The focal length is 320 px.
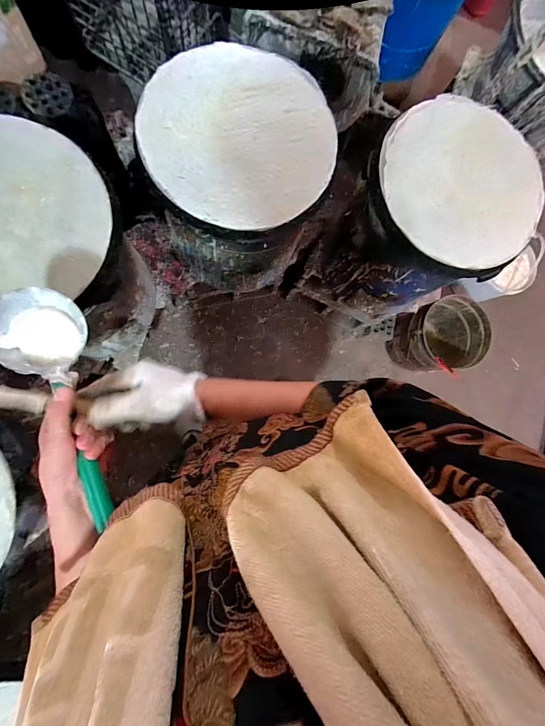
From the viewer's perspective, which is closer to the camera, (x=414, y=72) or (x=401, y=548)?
(x=401, y=548)

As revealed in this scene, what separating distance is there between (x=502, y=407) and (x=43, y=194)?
1.81m

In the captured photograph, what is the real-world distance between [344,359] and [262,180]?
0.99 metres

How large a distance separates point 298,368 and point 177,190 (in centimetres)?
97.8

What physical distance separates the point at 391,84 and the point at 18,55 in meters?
1.07

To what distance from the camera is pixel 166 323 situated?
4.688 ft

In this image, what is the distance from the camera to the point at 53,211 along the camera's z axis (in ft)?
1.81

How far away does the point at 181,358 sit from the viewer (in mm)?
1421

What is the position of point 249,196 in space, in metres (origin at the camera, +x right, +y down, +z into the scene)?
(-0.045, -0.321, 0.617)

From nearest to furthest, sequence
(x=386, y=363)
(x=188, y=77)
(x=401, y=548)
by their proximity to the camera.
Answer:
(x=401, y=548), (x=188, y=77), (x=386, y=363)

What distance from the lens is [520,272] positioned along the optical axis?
1.31m

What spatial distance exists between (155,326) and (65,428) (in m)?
1.13

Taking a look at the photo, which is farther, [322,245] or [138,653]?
[322,245]

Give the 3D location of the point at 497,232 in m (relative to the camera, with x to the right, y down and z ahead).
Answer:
(0.478, -0.277, 0.679)

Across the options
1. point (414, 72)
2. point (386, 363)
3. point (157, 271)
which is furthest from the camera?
point (386, 363)

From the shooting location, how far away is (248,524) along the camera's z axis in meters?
0.18

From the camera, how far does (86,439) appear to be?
1.157 ft

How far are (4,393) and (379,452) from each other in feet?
1.26

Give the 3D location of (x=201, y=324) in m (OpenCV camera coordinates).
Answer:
(-0.317, -0.172, 1.431)

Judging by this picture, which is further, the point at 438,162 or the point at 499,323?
the point at 499,323

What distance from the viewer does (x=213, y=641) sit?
0.17m

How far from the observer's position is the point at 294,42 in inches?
34.33

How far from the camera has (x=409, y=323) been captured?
4.193ft
